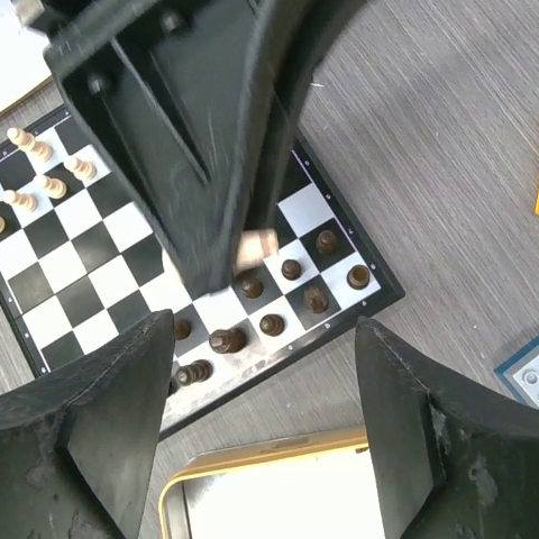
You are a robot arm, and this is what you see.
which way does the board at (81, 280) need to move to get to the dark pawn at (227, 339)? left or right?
right
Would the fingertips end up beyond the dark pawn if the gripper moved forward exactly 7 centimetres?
Nope
